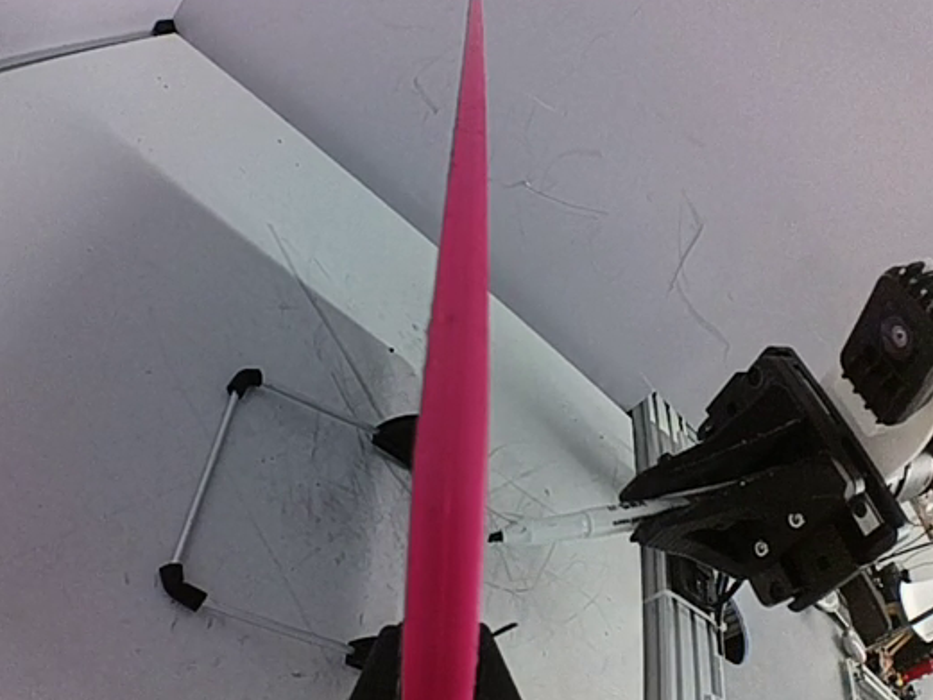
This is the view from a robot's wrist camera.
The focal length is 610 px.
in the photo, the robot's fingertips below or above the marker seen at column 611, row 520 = below
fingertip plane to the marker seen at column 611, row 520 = 8.2cm
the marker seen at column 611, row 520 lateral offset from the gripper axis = right: 5.6cm
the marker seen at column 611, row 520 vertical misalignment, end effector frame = down: 4.9cm
